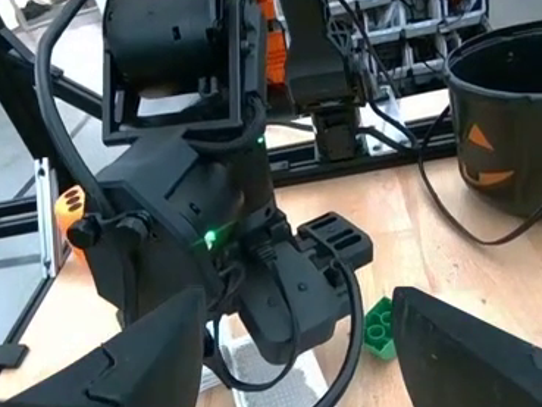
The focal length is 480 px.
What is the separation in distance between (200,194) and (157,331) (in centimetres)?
12.8

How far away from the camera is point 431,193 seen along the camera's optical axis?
52.1 cm

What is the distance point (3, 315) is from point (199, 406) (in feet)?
6.804

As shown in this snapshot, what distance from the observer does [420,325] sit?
0.090 metres

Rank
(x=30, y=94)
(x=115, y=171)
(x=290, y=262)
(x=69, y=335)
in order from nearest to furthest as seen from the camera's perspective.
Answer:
(x=115, y=171)
(x=290, y=262)
(x=69, y=335)
(x=30, y=94)

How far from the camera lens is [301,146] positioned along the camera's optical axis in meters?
0.639

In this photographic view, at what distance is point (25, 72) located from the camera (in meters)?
0.532

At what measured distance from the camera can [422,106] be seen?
662mm

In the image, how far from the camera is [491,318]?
37.3 cm

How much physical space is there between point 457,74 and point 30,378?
50.4cm

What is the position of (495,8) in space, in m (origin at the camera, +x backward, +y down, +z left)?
(-3.279, -1.309, -1.505)

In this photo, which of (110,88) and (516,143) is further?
(516,143)

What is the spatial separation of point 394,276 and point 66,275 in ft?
1.253

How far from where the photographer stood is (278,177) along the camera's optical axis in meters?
0.598

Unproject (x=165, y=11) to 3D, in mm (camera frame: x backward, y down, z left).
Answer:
(-216, -87, 48)

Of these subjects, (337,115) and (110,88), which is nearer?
(110,88)

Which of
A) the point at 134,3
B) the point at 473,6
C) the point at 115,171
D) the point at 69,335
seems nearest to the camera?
the point at 115,171

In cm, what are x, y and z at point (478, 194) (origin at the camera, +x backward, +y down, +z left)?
(-46.7, -0.8, -20.1)

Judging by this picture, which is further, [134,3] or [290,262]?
[290,262]

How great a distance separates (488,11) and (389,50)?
16.29 inches

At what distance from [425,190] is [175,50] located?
0.382 m

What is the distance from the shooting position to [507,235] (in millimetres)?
412

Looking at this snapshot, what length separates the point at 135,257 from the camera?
0.195m
